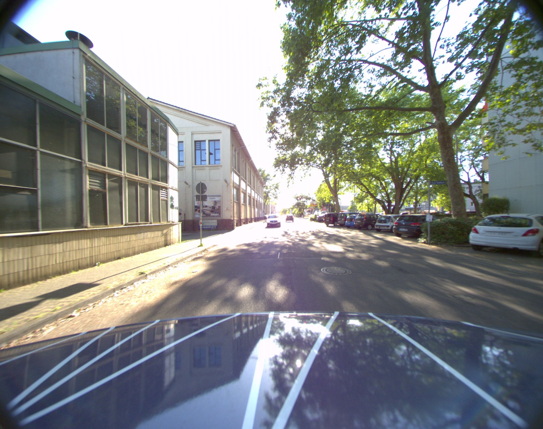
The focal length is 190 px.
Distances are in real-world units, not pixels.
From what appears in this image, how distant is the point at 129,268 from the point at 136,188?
319cm

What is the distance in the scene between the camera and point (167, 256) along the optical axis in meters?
7.85

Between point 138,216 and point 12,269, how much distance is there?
3.85m

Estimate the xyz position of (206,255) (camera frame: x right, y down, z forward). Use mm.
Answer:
(-3004, 1748, 8690)

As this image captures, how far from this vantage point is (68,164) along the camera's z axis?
16.7 ft

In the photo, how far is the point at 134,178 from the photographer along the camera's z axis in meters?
7.71

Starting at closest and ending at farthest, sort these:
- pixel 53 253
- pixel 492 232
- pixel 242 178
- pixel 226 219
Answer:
pixel 53 253 < pixel 492 232 < pixel 226 219 < pixel 242 178

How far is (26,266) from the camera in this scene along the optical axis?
413 centimetres

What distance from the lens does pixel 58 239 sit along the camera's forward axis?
4.75m

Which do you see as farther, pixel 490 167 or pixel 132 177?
pixel 490 167

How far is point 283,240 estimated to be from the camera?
13.2 m

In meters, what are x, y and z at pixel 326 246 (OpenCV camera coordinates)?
(3.02, 1.68, 10.61)

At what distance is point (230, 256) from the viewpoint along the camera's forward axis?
8.12 m

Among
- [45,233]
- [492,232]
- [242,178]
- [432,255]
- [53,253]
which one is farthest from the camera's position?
[242,178]

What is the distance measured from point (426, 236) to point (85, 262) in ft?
45.5

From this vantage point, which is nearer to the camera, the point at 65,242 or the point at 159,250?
the point at 65,242

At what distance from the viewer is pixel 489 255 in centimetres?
813

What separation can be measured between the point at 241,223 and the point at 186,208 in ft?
24.1

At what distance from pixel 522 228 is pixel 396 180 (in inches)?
1250

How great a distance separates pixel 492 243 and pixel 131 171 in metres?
13.8

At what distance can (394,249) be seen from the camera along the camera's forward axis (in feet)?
33.1

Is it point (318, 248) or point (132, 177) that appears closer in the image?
point (132, 177)

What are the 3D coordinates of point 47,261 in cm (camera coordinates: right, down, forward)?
(-533, 105, 450)
